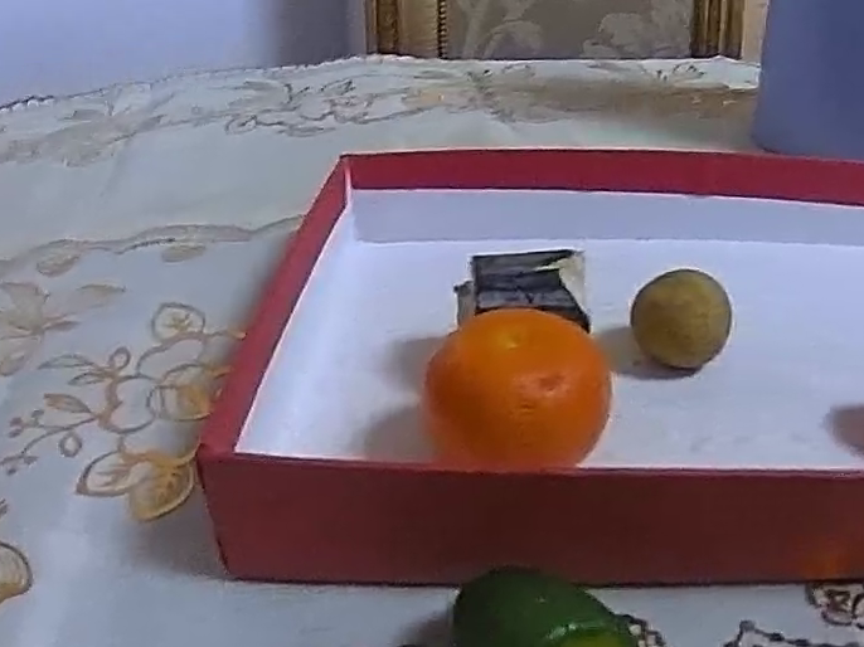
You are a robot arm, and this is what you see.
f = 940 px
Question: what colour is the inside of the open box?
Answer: white

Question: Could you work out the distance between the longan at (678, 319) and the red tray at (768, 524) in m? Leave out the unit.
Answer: 0.086

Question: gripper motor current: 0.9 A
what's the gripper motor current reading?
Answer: The gripper motor current is 0.9 A.

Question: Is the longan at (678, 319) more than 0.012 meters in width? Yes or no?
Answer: Yes

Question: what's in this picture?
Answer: A shallow box on a patterned tablecloth holds a few items, including an orange fruit, a small brownish ball and a small dark block, with a green object in front of it.

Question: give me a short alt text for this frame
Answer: Fruit and small objects in and around an open box on a floral tablecloth.

